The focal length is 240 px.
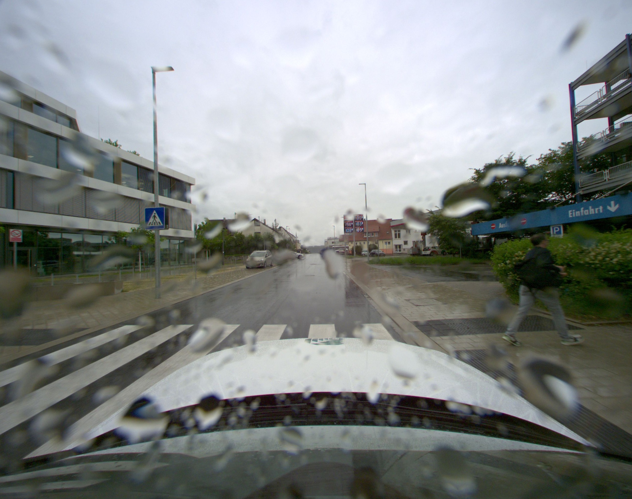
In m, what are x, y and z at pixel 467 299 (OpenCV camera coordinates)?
(3.99, 1.38, 6.43)

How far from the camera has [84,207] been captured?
23.9 m

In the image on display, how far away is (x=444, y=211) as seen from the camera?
947 inches

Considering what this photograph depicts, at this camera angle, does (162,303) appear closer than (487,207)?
Yes

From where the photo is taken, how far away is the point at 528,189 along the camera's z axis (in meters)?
21.6

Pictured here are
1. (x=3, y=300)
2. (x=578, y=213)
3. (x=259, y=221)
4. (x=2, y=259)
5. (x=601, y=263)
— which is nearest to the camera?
(x=601, y=263)

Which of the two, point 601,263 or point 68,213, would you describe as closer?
point 601,263

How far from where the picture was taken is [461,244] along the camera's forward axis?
2198 cm

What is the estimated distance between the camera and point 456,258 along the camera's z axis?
70.5 feet

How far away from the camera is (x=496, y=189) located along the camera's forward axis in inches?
888

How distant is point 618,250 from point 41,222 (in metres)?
34.1

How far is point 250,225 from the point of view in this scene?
59.0 metres

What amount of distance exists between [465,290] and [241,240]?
171 ft

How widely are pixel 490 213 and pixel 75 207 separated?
39780 millimetres

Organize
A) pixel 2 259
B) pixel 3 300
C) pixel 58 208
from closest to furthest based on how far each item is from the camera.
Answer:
pixel 3 300 < pixel 2 259 < pixel 58 208

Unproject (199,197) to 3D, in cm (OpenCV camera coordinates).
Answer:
(-435, -180, 849)

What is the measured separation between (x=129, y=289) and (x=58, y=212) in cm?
2059

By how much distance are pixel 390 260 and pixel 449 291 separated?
1534 cm

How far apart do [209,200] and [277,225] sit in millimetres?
69231

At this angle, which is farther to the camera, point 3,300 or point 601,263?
point 3,300

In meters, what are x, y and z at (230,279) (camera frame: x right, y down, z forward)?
(-4.98, 1.71, 13.15)

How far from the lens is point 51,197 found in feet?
70.2

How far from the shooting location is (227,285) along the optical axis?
1084 centimetres
